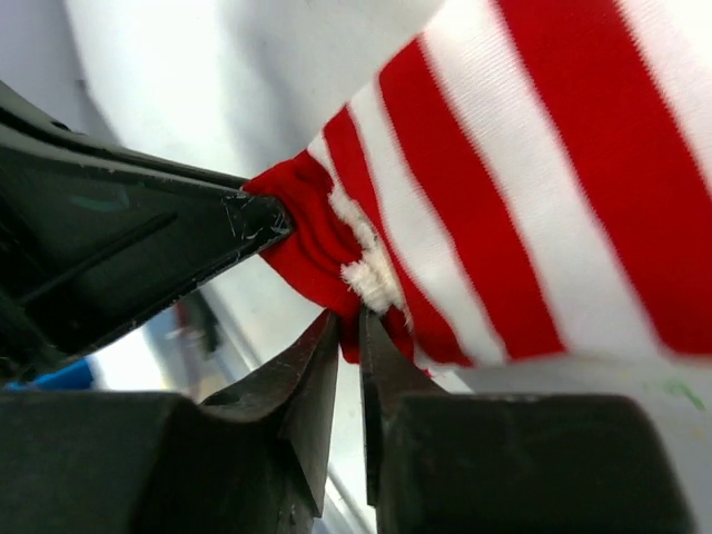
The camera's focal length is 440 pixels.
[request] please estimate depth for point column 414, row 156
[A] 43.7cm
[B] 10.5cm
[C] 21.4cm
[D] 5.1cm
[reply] B
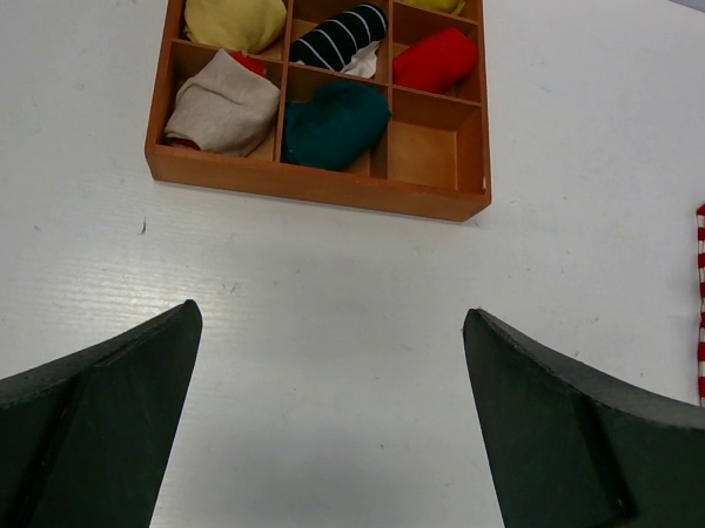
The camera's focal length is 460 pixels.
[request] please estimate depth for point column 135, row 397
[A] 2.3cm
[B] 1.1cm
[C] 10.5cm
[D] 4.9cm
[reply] C
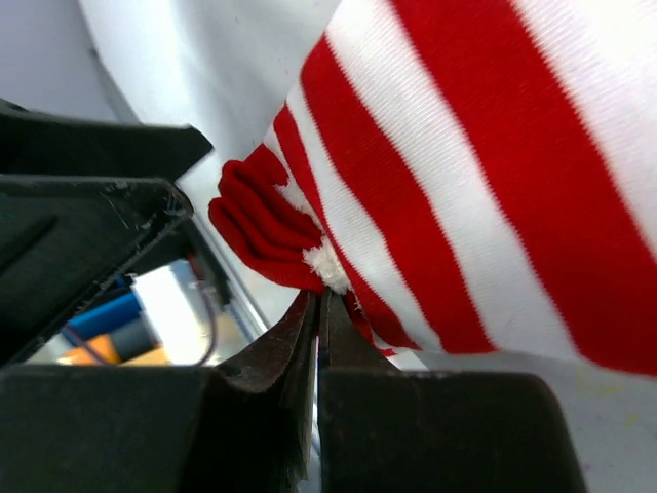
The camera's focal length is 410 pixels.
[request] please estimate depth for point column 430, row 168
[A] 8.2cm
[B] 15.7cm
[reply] A
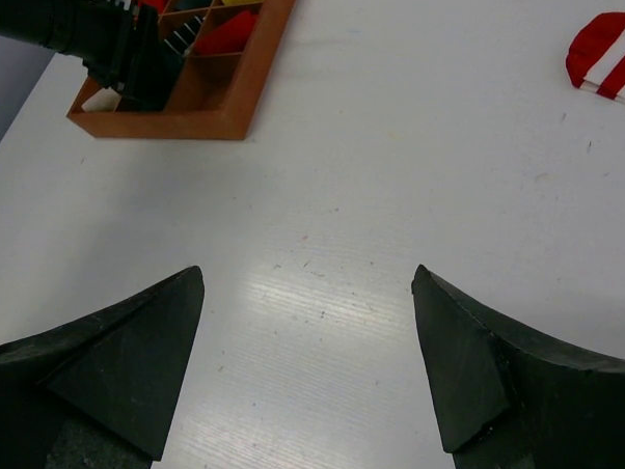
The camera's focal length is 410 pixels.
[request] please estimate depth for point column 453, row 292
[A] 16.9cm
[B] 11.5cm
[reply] B
